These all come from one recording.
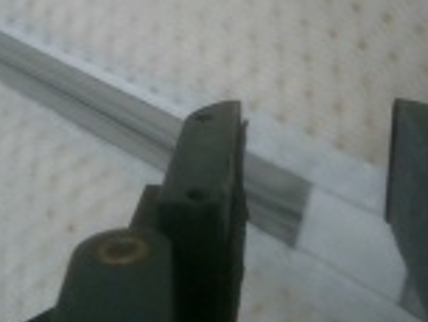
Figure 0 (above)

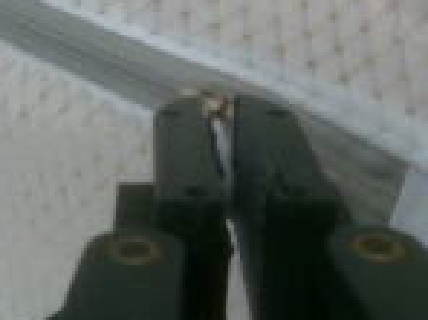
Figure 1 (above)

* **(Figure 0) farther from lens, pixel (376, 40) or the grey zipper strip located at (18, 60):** the grey zipper strip located at (18, 60)
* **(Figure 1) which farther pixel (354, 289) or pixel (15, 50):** pixel (15, 50)
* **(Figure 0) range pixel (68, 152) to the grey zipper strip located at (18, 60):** 3.5 centimeters
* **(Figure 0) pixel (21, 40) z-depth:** 18.0 centimeters
